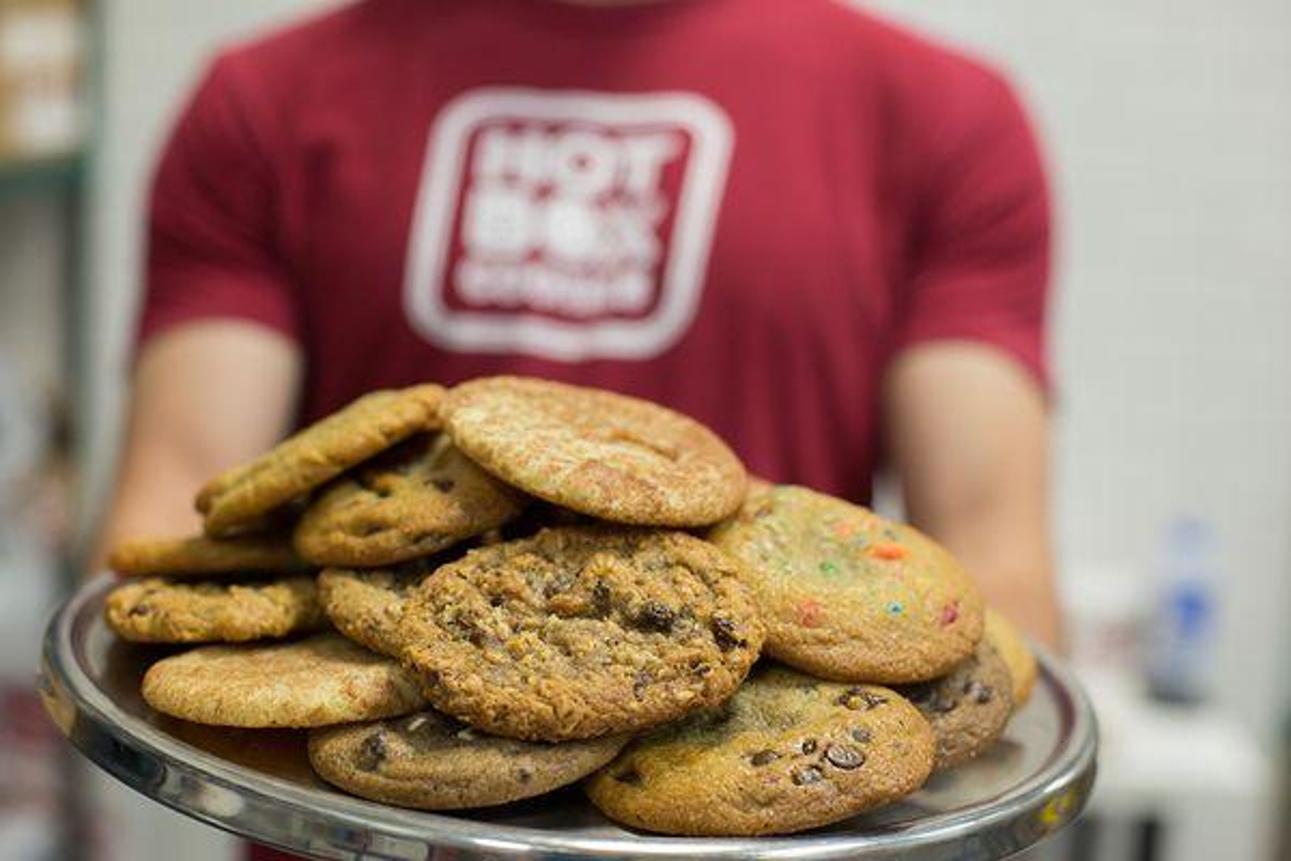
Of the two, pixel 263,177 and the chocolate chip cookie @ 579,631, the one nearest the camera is the chocolate chip cookie @ 579,631.
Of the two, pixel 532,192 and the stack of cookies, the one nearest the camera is the stack of cookies.
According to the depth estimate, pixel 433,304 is 96.1 centimetres from the camera.
